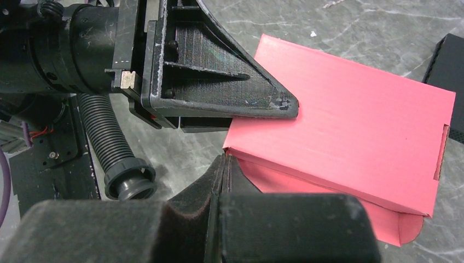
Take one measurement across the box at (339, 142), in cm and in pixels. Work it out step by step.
Physical size ≈ 10.9 cm
Edge pixels: (262, 119), (439, 173)
Size in the image = sqrt((439 - 262)^2 + (173 - 119)^2) = 185 px
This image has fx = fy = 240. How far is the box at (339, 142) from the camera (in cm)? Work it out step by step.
Distance = focal length * physical size / size in the image = 240 * 10.9 / 185 = 14.1 cm
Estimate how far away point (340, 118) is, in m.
0.144
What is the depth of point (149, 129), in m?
0.392
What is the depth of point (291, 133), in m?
0.142
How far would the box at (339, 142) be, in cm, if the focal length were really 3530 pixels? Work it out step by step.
Distance = focal length * physical size / size in the image = 3530 * 10.9 / 185 = 208.0 cm
